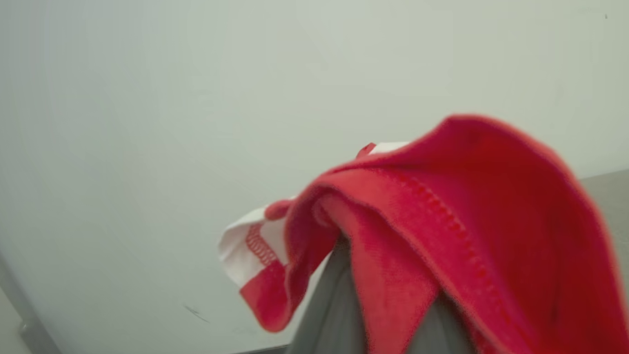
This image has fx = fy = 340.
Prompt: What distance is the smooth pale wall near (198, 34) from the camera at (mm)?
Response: Depth: 556 millimetres.

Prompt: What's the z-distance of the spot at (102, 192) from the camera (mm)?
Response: The camera is 680 millimetres from the spot at (102, 192).

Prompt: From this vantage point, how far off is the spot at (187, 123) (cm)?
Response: Its depth is about 61.2 centimetres.

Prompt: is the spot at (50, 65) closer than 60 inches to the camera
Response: Yep

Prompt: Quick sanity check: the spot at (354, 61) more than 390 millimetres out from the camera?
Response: Yep

